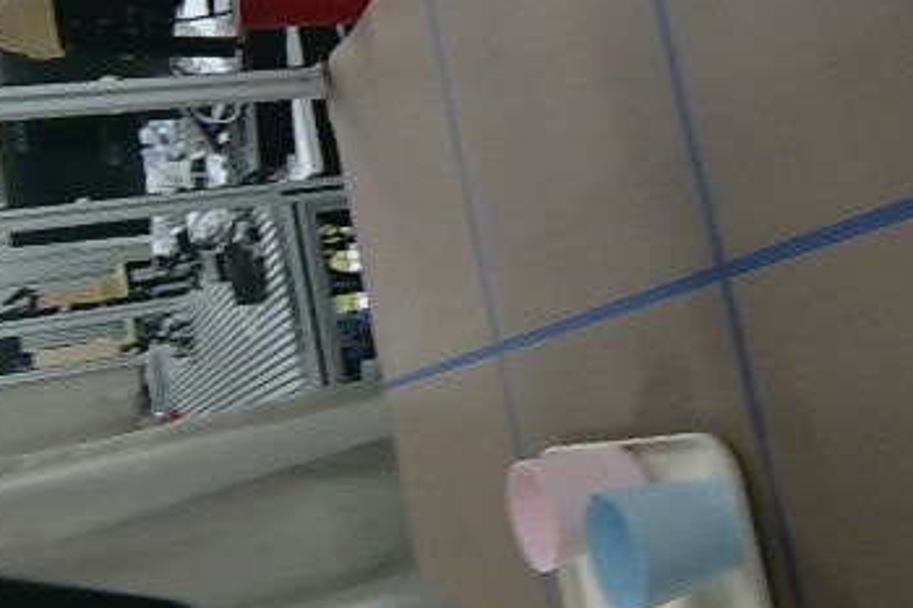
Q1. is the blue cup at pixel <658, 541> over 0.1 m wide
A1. No.

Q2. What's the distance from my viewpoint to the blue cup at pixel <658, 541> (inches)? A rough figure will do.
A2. 29 in.

